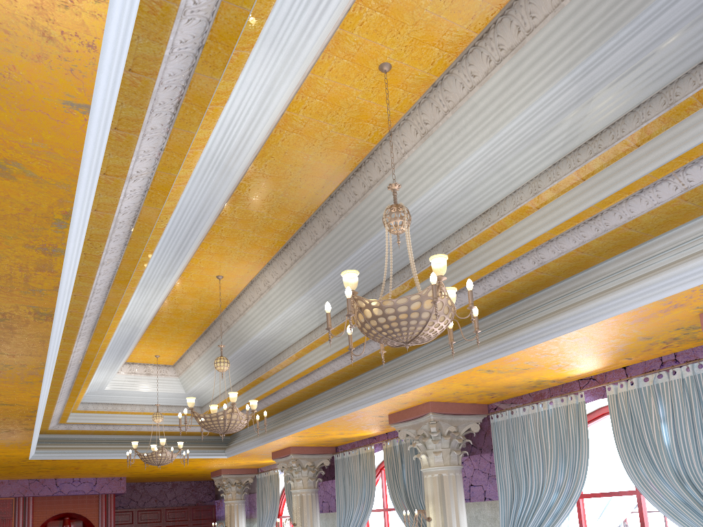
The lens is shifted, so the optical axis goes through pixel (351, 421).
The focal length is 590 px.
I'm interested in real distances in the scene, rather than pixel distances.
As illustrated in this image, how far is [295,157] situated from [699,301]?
3.56 metres

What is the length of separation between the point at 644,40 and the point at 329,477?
10334mm

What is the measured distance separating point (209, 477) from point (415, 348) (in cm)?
1319

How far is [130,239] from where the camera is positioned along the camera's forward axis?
4362 mm

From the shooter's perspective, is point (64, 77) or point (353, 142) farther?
point (353, 142)

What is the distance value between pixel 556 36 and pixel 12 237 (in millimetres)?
3391

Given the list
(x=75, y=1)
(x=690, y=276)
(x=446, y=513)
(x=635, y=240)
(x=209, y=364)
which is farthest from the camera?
(x=209, y=364)

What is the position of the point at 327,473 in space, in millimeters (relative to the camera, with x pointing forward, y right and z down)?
(13039, -541, 1161)

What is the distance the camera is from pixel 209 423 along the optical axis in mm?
7110

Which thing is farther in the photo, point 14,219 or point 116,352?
point 116,352

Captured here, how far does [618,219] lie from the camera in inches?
172

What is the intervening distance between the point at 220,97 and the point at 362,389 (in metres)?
5.32

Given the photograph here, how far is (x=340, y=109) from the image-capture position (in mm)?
4640

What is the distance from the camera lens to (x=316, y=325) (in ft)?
25.6

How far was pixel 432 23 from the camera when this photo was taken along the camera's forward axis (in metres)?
3.88

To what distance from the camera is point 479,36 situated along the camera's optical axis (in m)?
3.98

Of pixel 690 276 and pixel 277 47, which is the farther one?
pixel 690 276

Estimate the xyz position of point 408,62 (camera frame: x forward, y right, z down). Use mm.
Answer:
(4195, 404, -2566)

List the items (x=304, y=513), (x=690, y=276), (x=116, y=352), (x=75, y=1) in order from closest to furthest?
(x=75, y=1)
(x=690, y=276)
(x=116, y=352)
(x=304, y=513)

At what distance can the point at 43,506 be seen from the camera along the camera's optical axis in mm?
16037

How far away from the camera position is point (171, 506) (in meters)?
19.6

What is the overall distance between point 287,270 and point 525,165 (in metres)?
3.34

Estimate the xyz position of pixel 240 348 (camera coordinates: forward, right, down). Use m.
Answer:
(9.23, -1.74, -1.14)
